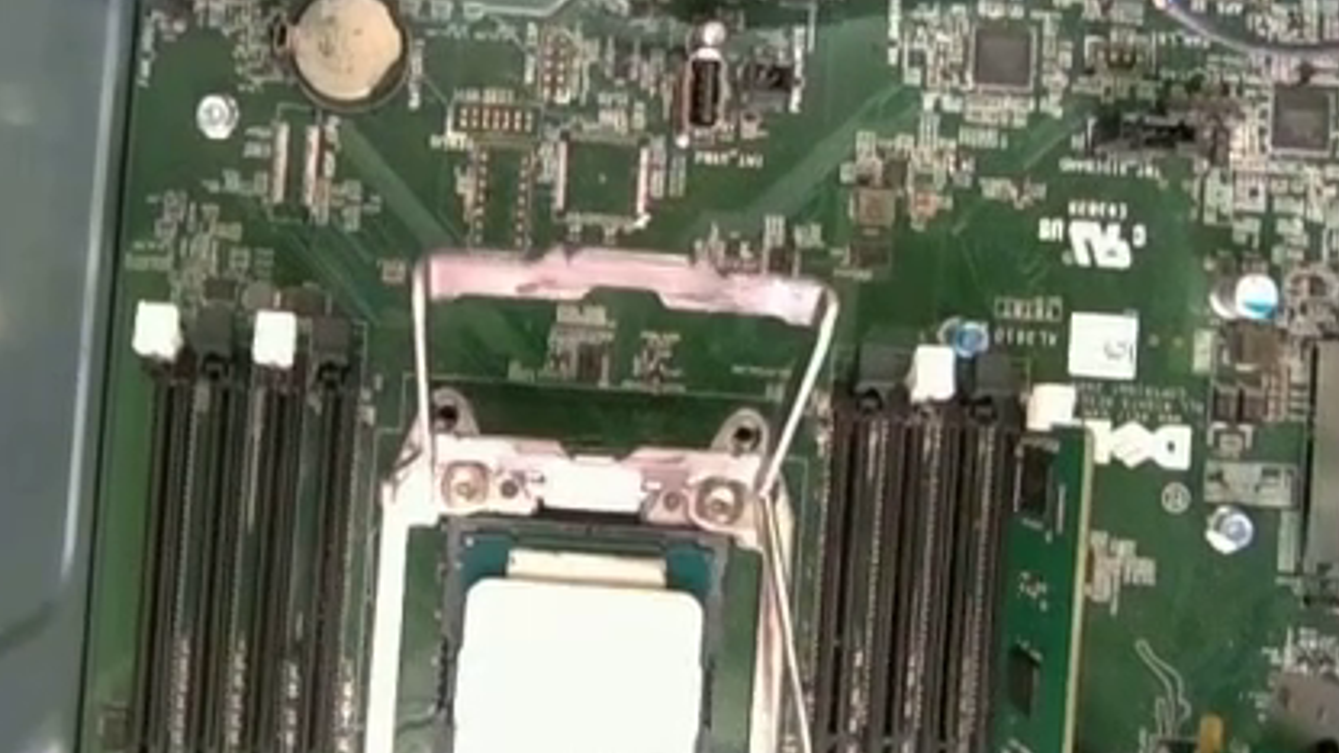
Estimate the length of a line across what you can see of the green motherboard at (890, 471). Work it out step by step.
Actual span ≈ 22.7 cm
Edge pixels: (104, 452), (1317, 482)
Span in pixels = sqrt((1317 - 104)^2 + (482 - 452)^2) = 1213 px
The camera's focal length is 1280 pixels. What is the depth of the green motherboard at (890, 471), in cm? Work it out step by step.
Distance from the camera = focal length * actual span / span in pixels = 1280 * 22.7 / 1213 = 24.0 cm
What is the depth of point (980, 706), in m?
0.233
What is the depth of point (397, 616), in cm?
23.4
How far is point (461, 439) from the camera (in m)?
0.233
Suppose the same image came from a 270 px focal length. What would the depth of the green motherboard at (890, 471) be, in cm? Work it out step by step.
Distance from the camera = focal length * actual span / span in pixels = 270 * 22.7 / 1213 = 5.1 cm
